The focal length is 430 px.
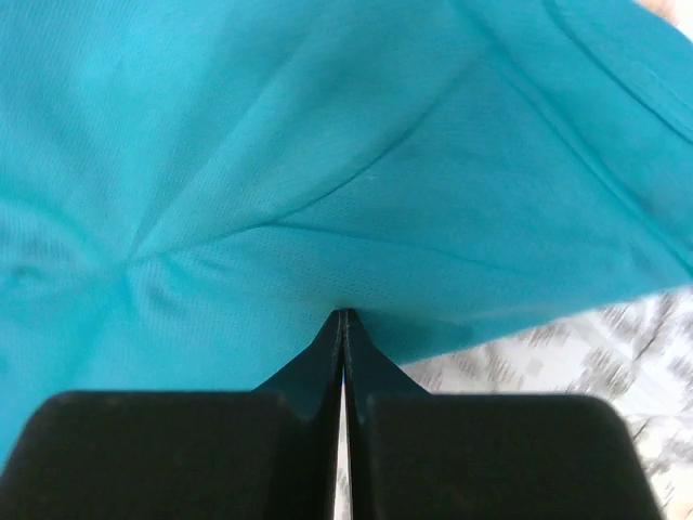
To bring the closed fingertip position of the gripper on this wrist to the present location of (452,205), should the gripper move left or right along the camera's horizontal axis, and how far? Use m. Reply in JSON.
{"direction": "right", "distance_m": 0.033}

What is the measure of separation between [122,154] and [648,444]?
20.3cm

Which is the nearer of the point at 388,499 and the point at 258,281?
the point at 388,499

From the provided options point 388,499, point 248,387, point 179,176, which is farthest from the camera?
point 248,387

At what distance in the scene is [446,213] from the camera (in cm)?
13.1

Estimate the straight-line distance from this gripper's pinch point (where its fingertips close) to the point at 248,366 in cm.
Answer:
3.9

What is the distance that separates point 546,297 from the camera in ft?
0.437

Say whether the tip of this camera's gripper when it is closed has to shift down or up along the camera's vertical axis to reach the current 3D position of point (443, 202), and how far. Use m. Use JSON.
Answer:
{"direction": "up", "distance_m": 0.038}

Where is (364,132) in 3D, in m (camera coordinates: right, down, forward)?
(0.005, -0.039, 0.126)

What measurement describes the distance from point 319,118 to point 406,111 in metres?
0.026

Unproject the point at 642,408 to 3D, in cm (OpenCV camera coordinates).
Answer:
(10.0, 4.9, 14.2)

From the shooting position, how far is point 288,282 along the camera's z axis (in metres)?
0.143

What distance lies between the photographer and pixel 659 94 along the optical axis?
108mm

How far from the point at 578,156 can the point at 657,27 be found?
33mm

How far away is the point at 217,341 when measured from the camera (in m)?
0.152

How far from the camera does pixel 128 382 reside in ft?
0.528

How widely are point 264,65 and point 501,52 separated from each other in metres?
0.067

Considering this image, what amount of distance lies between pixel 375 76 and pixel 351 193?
0.035 meters

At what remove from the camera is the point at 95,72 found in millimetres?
130

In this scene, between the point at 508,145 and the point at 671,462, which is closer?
the point at 508,145

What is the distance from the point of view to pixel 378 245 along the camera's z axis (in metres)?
0.138

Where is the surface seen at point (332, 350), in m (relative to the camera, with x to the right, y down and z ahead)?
(-0.003, 0.021, 0.105)

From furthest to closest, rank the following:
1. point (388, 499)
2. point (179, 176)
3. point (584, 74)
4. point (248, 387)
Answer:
point (248, 387) → point (179, 176) → point (584, 74) → point (388, 499)

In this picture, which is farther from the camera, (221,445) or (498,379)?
(498,379)

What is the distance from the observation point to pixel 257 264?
0.142 metres

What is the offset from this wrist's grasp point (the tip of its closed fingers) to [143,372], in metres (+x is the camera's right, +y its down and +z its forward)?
(-0.075, 0.021, 0.010)

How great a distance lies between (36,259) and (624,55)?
7.54 inches
